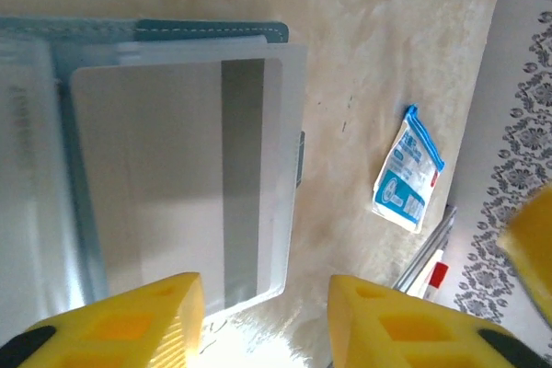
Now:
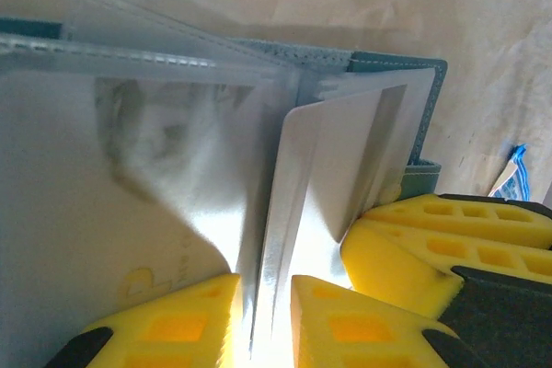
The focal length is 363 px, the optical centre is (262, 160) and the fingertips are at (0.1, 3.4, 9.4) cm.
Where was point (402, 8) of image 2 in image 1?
out of view
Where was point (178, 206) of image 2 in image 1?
out of view
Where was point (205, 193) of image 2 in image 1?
out of view
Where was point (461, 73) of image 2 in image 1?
[315, 37]
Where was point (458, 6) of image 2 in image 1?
out of view
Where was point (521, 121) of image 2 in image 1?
[408, 81]
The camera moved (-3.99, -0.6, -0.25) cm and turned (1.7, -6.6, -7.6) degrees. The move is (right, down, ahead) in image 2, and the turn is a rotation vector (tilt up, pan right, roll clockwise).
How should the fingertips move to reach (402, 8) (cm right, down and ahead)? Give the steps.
Match in image 1: out of view, so can't triangulate
Depth by eye ≈ 11.4 cm
Right of the camera = (x - centre x) · depth / focal length = (402 - 262) · 11.4 / 363 = 4.4 cm
Down from the camera = (y - centre y) · depth / focal length = (8 - 160) · 11.4 / 363 = -4.8 cm
From the fingertips = (right, down, depth) - fingertips = (4.4, -4.8, 11.4) - (0.1, 3.4, 9.4) = (4.3, -8.2, 2.0) cm
Between the fingers? no
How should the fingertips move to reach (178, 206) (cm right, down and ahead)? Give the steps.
Match in image 1: out of view, so can't triangulate
Depth by eye ≈ 7.5 cm
Right of the camera = (x - centre x) · depth / focal length = (178 - 262) · 7.5 / 363 = -1.7 cm
Down from the camera = (y - centre y) · depth / focal length = (206 - 160) · 7.5 / 363 = 1.0 cm
From the fingertips = (right, down, depth) - fingertips = (-1.7, 1.0, 7.5) - (0.1, 3.4, 9.4) = (-1.8, -2.4, -1.9) cm
Between the fingers? no
